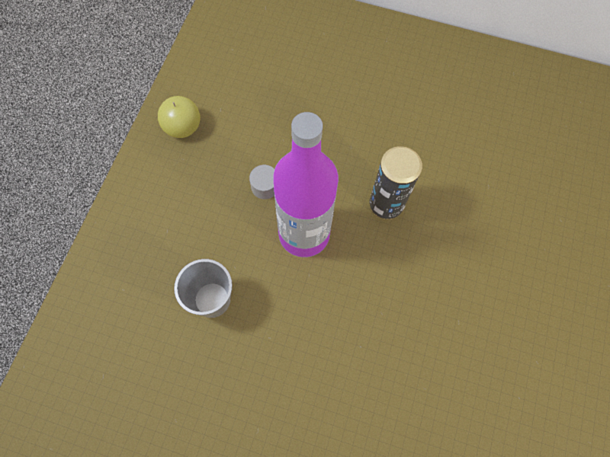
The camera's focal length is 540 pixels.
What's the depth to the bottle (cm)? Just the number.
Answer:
59.4
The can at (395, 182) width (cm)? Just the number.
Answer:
5.1
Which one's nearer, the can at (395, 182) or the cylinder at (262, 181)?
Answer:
can
